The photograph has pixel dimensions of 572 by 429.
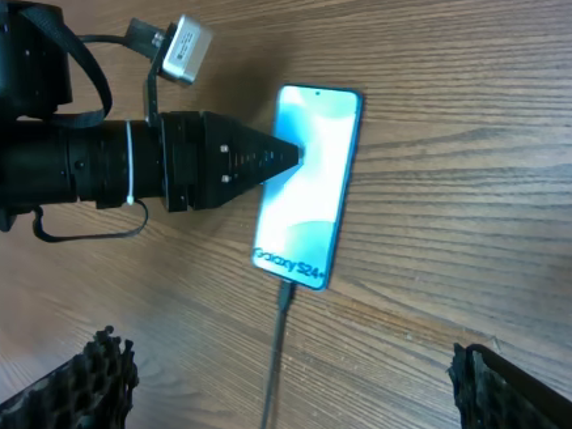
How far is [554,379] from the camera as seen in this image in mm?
244

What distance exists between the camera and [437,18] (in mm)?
281

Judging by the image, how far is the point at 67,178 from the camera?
0.273m

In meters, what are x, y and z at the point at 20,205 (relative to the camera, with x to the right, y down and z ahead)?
(-0.169, -0.005, 0.275)

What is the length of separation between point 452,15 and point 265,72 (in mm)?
166

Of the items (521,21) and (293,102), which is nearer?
(521,21)

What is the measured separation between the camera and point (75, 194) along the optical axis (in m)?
0.283

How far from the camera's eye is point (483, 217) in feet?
0.873

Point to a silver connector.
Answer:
(177, 47)

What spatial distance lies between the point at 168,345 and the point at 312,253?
0.237 metres

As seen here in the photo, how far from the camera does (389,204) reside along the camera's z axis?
30.7cm

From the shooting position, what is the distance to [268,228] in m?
0.371

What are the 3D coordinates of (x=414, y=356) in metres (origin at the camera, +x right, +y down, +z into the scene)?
(0.091, 0.100, 0.298)

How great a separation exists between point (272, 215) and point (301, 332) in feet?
0.338

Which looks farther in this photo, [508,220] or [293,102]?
[293,102]

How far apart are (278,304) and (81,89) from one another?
434 mm

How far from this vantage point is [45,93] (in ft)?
0.840

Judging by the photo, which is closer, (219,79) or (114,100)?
(219,79)
